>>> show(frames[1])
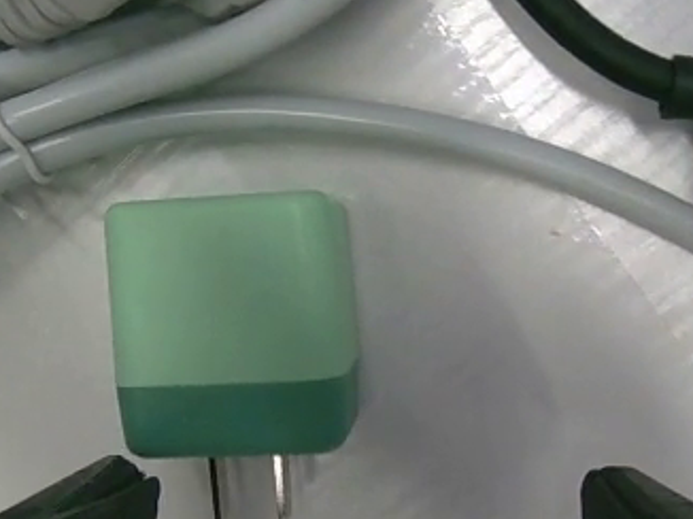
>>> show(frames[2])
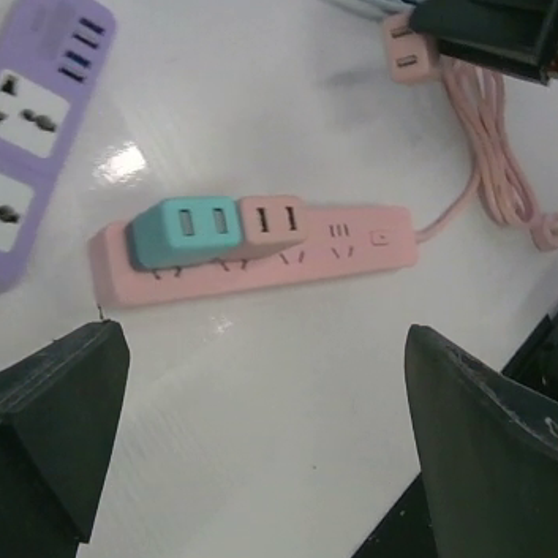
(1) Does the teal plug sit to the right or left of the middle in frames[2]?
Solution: left
